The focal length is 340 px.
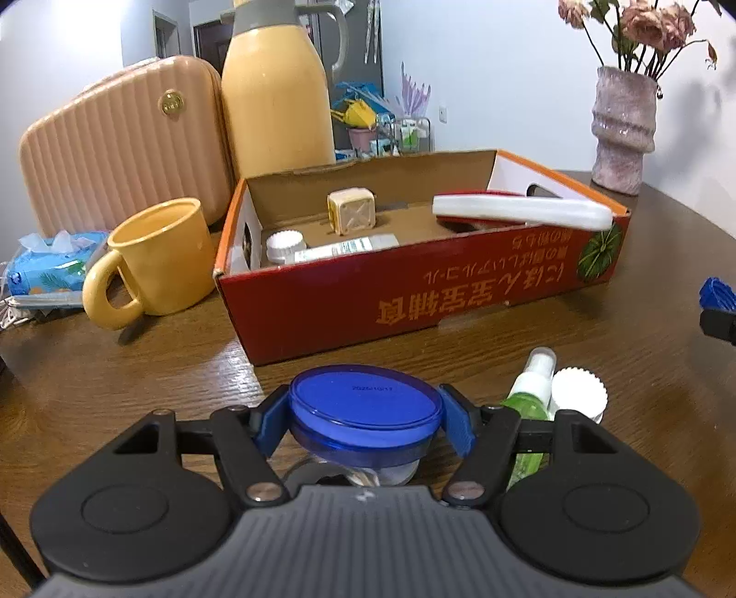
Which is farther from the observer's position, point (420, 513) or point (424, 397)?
point (424, 397)

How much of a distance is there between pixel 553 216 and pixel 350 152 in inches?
107.26

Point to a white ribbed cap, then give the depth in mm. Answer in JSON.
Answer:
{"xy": [577, 390], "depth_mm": 160}

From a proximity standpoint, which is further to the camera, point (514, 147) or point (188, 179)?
point (514, 147)

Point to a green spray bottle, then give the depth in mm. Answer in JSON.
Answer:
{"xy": [528, 395], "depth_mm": 145}

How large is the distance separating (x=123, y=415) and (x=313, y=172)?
1.004ft

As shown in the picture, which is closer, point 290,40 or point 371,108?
point 290,40

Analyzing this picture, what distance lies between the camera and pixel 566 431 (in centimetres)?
7.9

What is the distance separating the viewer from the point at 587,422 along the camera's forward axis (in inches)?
3.22

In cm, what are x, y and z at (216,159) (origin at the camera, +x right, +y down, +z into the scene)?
(-18.0, -17.7, 35.7)

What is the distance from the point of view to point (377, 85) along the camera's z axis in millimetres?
2464

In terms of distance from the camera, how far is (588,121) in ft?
2.410

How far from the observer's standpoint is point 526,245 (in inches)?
8.24

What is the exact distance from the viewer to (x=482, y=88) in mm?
1197

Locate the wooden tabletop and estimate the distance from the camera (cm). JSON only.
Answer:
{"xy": [160, 368], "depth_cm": 21.8}

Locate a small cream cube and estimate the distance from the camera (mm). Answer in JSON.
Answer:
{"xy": [352, 211], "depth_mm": 345}

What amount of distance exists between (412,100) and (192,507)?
239.6cm

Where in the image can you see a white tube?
(340, 248)

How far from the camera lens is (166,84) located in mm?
278

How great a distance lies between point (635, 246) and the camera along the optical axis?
0.324 metres

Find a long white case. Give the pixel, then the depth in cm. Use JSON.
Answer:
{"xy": [520, 209], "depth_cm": 22.0}

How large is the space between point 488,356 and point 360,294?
0.092 meters

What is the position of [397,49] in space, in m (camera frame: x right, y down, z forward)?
(0.222, -1.850, 1.957)
